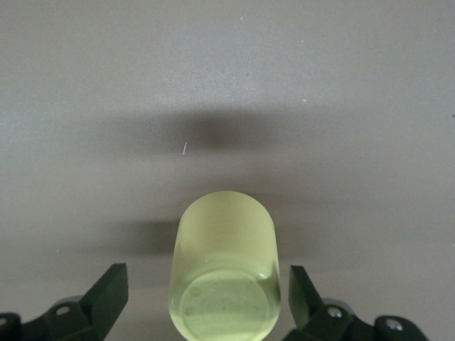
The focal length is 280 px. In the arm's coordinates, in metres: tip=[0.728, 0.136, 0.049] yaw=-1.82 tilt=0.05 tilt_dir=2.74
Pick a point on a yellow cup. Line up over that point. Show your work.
Yellow cup: pixel (225, 291)
Spot straight below the gripper: (211, 271)
Offset right in the picture: about 0.009 m
Offset up in the picture: about 0.009 m (as if seen from straight overhead; perspective puts the point's pixel below the landing spot)
Picture right, in the arm's axes = (cos(yaw), sin(yaw)) = (cos(-1.82), sin(-1.82)) = (-0.247, -0.969)
Picture up, in the arm's axes = (-sin(yaw), cos(yaw)) = (0.969, -0.247)
Move = offset right * picture right + offset up * picture up = 0.009 * (-0.247, -0.969) + 0.009 * (0.969, -0.247) = (0.006, -0.011) m
Goal = tip + move = (0.728, 0.136) + (0.006, -0.011) = (0.734, 0.125) m
Length of the move = sqrt(0.006^2 + (-0.011)^2) = 0.013 m
Lined up before moving (within 0.02 m)? 0.013 < 0.02, so yes
